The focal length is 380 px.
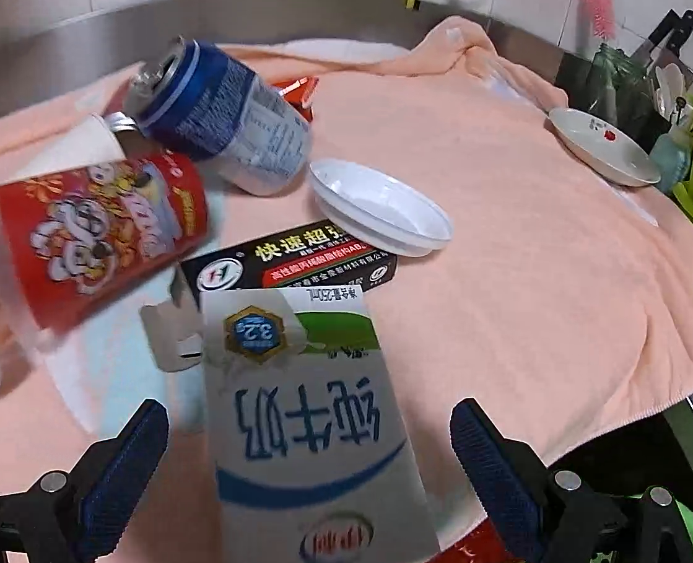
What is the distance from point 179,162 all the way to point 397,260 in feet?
0.42

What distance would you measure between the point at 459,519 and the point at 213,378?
0.13m

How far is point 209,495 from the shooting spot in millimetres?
127

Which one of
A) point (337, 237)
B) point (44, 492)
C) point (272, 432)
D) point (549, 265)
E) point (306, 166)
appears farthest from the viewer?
point (306, 166)

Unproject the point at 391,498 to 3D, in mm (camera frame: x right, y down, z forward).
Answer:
(15, 64, 100)

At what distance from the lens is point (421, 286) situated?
0.22m

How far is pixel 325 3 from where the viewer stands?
0.42 m

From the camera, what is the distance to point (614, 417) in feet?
0.73

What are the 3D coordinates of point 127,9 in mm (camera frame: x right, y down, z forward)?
(-242, -325, 305)

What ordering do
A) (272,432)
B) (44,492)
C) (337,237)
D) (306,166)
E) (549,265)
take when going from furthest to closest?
1. (306,166)
2. (549,265)
3. (337,237)
4. (272,432)
5. (44,492)

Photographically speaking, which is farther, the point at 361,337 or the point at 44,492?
the point at 361,337

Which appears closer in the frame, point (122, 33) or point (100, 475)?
point (100, 475)

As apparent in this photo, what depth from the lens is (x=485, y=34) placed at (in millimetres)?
521

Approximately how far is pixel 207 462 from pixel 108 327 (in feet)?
0.30

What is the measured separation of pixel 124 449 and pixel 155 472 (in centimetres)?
6.8

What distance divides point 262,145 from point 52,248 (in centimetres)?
13.1

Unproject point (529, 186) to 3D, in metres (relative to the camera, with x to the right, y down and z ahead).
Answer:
(0.173, -0.089, 0.322)

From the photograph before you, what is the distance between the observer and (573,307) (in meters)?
0.23

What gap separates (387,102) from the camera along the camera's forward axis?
398 millimetres

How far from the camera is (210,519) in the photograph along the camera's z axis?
0.12m

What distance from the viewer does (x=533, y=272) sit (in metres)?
0.24

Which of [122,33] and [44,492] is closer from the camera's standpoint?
[44,492]

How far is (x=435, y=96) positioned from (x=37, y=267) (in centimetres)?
46.5
